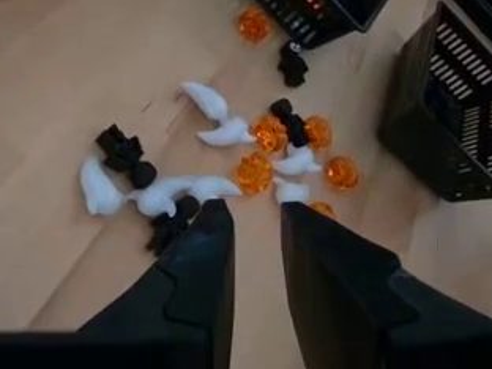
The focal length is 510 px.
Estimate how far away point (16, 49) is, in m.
0.256
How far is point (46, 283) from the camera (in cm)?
21.7
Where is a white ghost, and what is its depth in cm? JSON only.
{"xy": [104, 199], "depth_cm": 23.9}
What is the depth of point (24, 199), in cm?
22.7
